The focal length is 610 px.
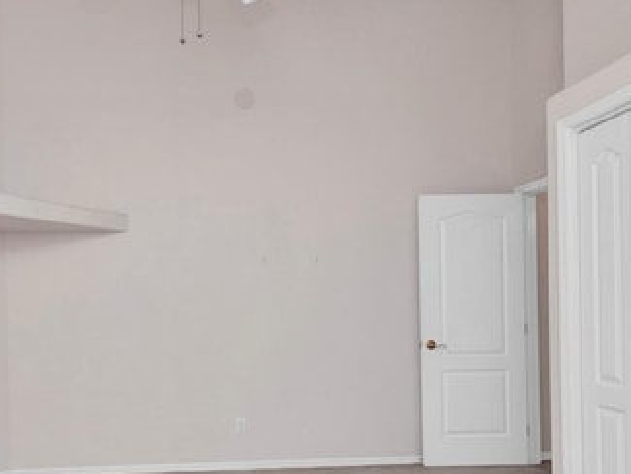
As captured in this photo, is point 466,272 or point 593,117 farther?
point 466,272

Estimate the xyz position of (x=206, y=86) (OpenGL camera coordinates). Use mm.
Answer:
(-886, 1198, -4927)

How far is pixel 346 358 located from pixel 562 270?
191cm

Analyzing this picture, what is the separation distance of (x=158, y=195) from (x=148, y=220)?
0.22 meters

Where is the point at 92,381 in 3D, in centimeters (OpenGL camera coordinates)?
(-173, -112, -442)

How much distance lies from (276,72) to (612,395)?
329cm

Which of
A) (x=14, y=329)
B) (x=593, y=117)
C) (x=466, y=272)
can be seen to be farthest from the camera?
(x=466, y=272)

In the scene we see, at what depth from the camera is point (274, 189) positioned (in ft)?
16.3

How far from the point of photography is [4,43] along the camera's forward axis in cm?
451

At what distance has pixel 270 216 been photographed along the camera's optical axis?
4.95m

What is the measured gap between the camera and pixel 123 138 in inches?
185

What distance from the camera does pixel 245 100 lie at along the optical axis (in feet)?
16.4

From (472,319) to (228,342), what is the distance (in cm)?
194

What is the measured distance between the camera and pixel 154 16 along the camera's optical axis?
4859 mm

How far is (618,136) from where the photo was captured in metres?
3.38

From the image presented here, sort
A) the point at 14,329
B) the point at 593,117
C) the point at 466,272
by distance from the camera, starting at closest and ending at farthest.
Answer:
the point at 593,117 → the point at 14,329 → the point at 466,272

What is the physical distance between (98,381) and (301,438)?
5.54ft

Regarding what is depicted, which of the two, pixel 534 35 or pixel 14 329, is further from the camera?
pixel 534 35

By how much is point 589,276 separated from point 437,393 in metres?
1.87

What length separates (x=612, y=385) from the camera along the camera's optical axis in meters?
3.33

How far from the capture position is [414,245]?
5.22 metres

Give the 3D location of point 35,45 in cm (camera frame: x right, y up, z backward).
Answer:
(-218, 150, -458)
